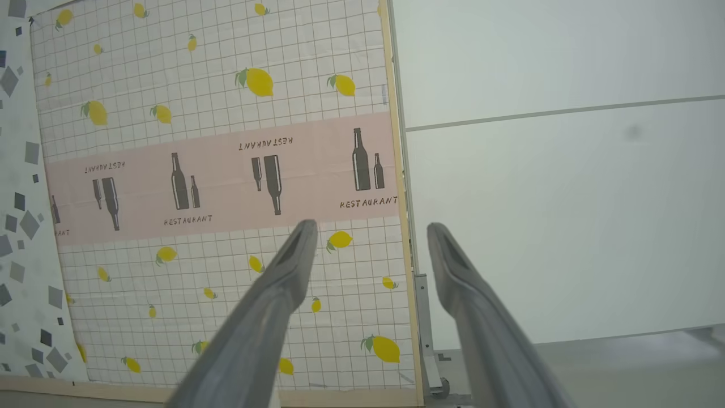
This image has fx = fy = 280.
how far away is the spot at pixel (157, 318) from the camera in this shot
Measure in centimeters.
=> Roughly 95.3 centimeters from the viewpoint.
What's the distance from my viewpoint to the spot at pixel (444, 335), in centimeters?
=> 101.3 centimeters, roughly.
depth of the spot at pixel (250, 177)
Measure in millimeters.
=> The spot at pixel (250, 177) sits about 876 millimeters away.
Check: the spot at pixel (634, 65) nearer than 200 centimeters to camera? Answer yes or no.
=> yes
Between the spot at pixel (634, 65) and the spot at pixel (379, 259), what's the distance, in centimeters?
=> It's about 107.6 centimeters.
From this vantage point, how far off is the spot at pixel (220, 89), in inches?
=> It's 34.1 inches away.
